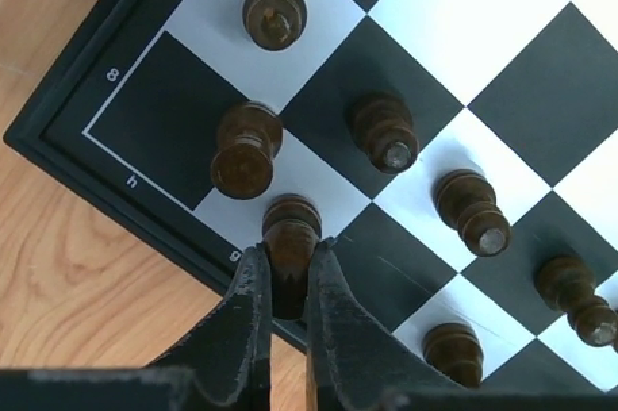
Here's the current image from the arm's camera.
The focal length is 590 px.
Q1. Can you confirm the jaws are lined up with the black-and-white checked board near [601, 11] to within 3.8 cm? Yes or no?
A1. no

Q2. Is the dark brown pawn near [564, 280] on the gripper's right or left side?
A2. right

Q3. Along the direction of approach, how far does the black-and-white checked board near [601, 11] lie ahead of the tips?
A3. about 4.5 cm

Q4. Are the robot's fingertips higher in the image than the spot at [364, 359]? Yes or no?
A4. yes

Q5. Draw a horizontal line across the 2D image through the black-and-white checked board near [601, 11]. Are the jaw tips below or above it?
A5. below

